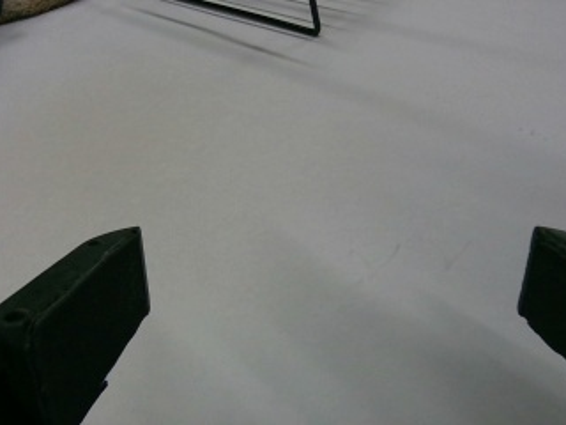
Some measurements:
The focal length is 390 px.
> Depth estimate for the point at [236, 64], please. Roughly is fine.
25 centimeters or so.
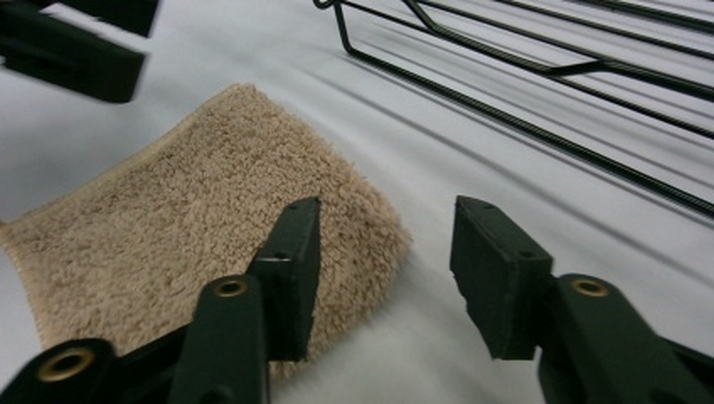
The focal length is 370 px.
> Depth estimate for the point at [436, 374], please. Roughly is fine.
12 centimeters or so.
